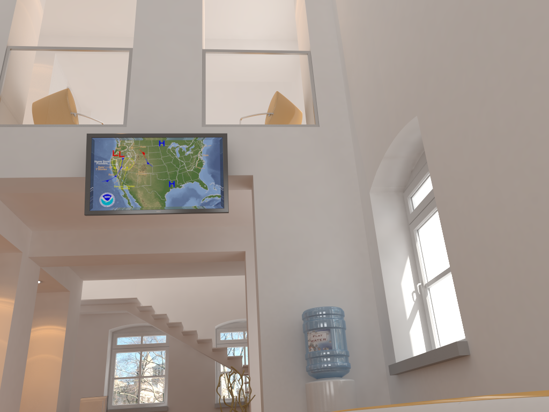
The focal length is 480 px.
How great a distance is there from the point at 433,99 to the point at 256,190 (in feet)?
7.23

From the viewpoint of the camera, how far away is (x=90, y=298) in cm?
1060

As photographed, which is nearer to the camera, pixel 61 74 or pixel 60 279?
pixel 61 74

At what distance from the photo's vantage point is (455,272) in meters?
2.96

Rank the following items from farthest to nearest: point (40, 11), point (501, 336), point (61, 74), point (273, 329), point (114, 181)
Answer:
point (40, 11) → point (61, 74) → point (114, 181) → point (273, 329) → point (501, 336)

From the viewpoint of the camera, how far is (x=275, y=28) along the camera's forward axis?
8499mm

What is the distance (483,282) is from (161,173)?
126 inches

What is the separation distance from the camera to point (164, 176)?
4.73m

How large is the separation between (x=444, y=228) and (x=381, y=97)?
1.63 metres

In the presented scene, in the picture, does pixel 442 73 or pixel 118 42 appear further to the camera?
pixel 118 42

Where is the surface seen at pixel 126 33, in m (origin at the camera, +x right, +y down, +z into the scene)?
(-2.61, -3.04, 8.40)

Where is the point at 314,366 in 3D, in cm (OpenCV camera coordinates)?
(33, 131, 389)

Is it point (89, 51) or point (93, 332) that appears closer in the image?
point (89, 51)

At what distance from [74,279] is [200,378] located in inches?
133

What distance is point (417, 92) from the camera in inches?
138

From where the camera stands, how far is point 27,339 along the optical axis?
6828 mm

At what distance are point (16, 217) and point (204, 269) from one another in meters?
3.71

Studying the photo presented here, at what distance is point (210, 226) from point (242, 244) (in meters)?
0.56

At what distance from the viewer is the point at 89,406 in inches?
317

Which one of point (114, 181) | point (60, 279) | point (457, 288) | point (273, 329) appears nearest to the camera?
point (457, 288)

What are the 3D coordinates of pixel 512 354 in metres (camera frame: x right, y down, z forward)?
(1.19, 0.74, 2.39)

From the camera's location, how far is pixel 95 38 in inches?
330

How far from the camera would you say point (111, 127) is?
5085 millimetres
